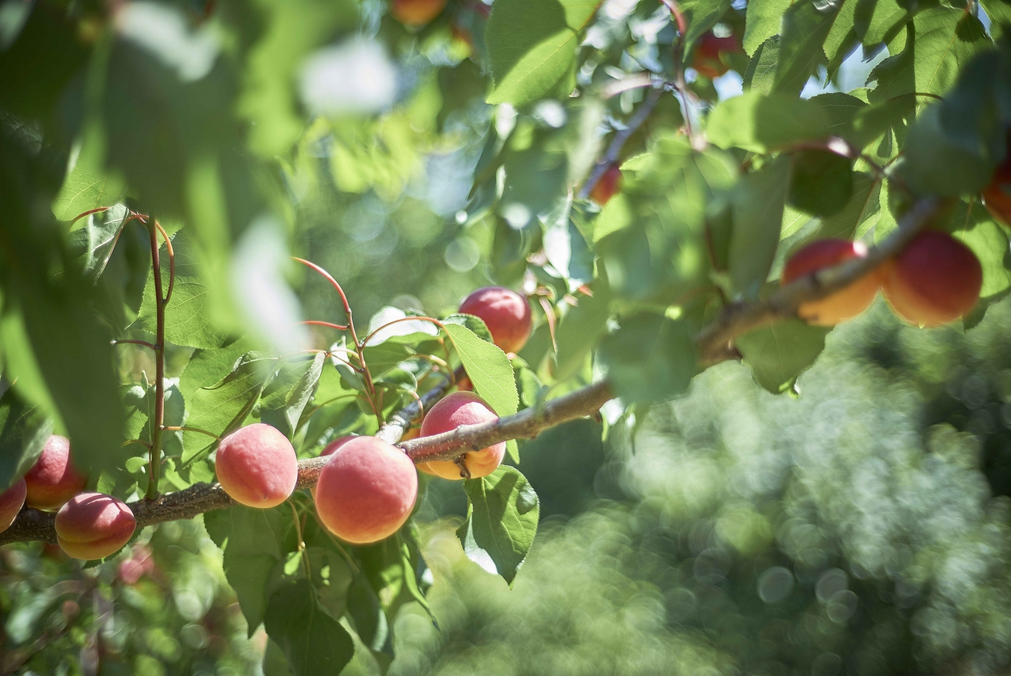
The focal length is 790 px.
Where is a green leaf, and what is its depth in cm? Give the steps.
Position in the image: (757, 224)
Opposite edges: (743, 293), (780, 155)
Size in the image = √((780 − 743)² + (293 − 155)²) = 143 px
Actual size ≈ 5.6 cm
Depth = focal length × actual size ÷ size in the image = 790 × 5.6 ÷ 143 = 30.9 cm
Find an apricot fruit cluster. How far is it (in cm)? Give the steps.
Position in the image: (901, 280)
Opposite edges: (779, 280), (981, 278)
Size in the image = √((981 − 779)² + (280 − 278)²) = 202 px
Actual size ≈ 7.8 cm
Depth = focal length × actual size ÷ size in the image = 790 × 7.8 ÷ 202 = 30.5 cm
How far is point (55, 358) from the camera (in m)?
0.232
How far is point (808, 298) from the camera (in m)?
0.304
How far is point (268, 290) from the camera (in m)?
0.203
